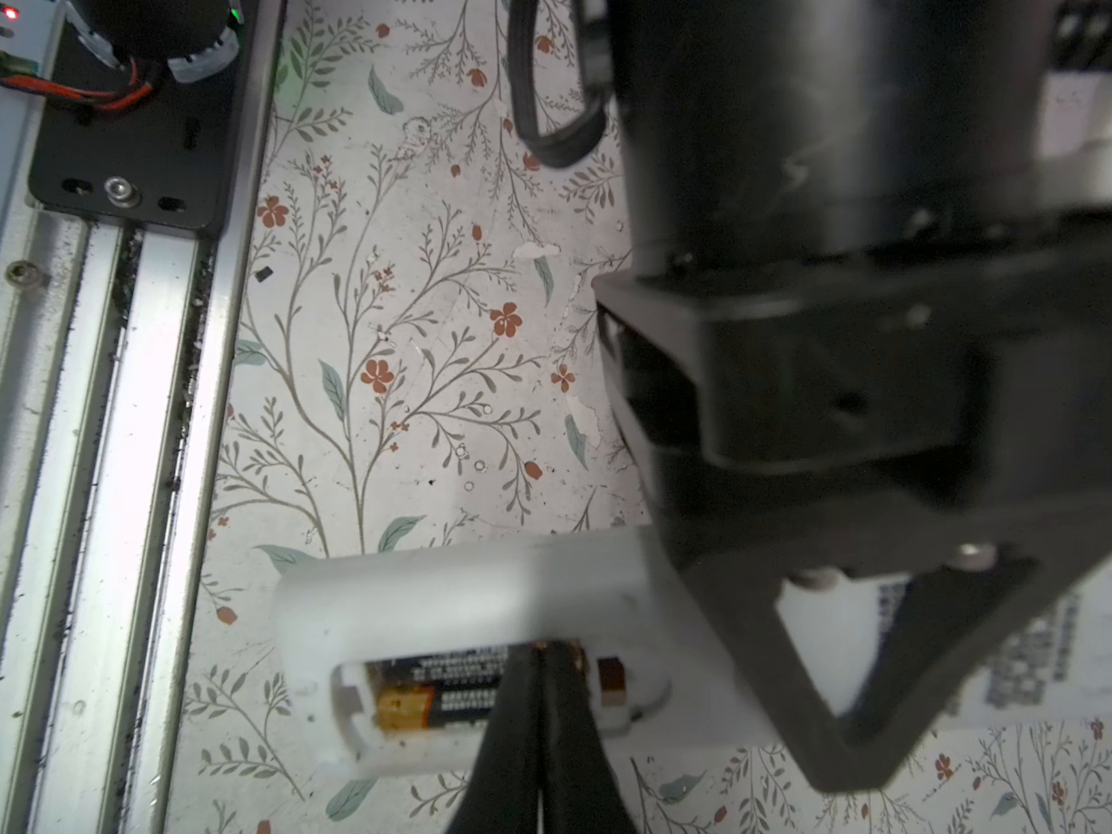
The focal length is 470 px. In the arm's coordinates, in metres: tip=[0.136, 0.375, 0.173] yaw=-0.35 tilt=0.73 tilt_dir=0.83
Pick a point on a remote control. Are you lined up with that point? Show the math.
Remote control: at (470, 585)
Where the gripper would land, going straight down: (439, 569)
Error right in the picture ≈ -0.014 m (measured parallel to the ground, though from here the point appears right of the landing spot)
Error up in the picture ≈ 0.016 m (measured parallel to the ground, though from here the point appears below the landing spot)
Picture right, in the arm's axes = (cos(yaw), sin(yaw)) = (cos(-0.35), sin(-0.35)) = (0.939, -0.343)
Picture up, in the arm's axes = (-sin(yaw), cos(yaw)) = (0.343, 0.939)
Move = error right × picture right + error up × picture up = -0.014 × (0.939, -0.343) + 0.016 × (0.343, 0.939) = (-0.008, 0.020) m
Target = tip + move = (0.136, 0.375) + (-0.008, 0.020) = (0.128, 0.395) m
Distance to move = √((-0.008)² + 0.020²) = 0.022 m
Lined up (within 0.02 m)? 0.022 ≥ 0.02, so no
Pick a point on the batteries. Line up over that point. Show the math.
Batteries: at (449, 686)
Where the gripper would land, going straight down: (439, 569)
Error right in the picture ≈ -0.016 m (measured parallel to the ground, though from here the point appears right of the landing spot)
Error up in the picture ≈ -0.005 m
Picture right, in the arm's axes = (cos(yaw), sin(yaw)) = (cos(-0.35), sin(-0.35)) = (0.939, -0.343)
Picture up, in the arm's axes = (-sin(yaw), cos(yaw)) = (0.343, 0.939)
Move = error right × picture right + error up × picture up = -0.016 × (0.939, -0.343) + (-0.005) × (0.343, 0.939) = (-0.017, 0.001) m
Target = tip + move = (0.136, 0.375) + (-0.017, 0.001) = (0.119, 0.376) m
Distance to move = √((-0.017)² + 0.001²) = 0.017 m
Lined up already (within 0.02 m)? 0.017 < 0.02, so yes
